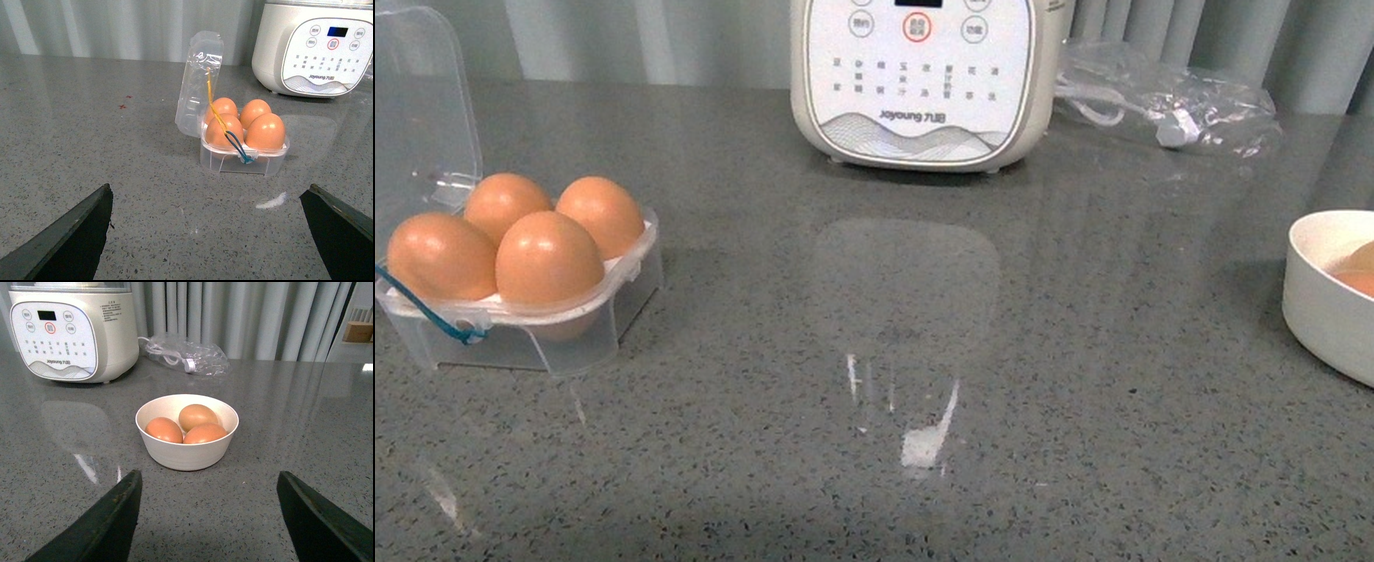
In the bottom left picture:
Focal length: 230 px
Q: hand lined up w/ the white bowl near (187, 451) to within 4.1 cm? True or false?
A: false
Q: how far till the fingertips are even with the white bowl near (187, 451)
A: 4.3 in.
